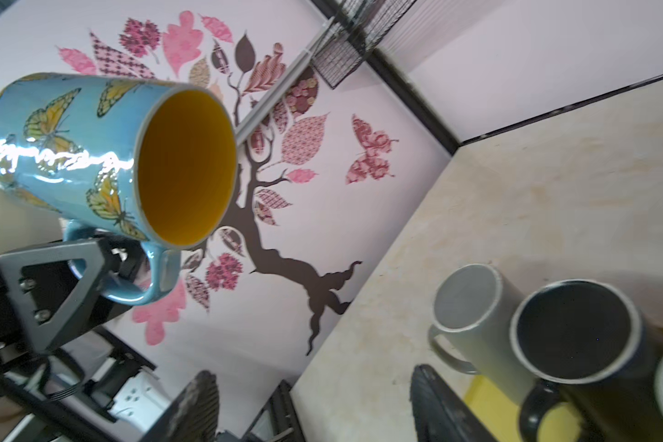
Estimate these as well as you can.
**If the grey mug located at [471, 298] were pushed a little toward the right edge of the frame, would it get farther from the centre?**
Yes

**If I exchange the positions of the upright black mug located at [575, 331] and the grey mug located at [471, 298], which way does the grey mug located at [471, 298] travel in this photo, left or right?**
Right

